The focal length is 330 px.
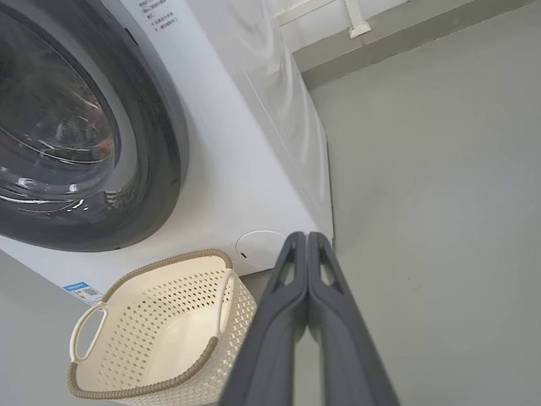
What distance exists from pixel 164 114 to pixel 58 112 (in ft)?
0.699

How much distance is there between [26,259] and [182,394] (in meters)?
0.435

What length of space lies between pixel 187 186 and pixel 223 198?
54 mm

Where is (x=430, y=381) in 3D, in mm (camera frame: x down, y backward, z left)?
(213, -385, -190)

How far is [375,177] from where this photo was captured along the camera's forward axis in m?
0.667

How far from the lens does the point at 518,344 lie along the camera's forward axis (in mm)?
363

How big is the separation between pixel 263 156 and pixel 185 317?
1.303ft

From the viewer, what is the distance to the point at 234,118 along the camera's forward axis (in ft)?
1.312

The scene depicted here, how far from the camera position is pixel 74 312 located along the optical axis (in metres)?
0.858

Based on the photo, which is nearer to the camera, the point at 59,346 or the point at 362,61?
the point at 59,346

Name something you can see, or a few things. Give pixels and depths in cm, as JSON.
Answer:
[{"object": "basket", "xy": [100, 378], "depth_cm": 54.9}]

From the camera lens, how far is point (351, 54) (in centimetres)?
97.6

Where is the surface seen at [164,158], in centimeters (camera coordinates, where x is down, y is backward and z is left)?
(-5.3, -39.9, 12.6)

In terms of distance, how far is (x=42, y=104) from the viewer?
459mm

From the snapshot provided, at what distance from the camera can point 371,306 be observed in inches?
19.22

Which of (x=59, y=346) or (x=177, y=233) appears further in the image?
(x=59, y=346)

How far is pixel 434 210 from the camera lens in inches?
21.39

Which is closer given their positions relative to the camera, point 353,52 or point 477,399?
point 477,399
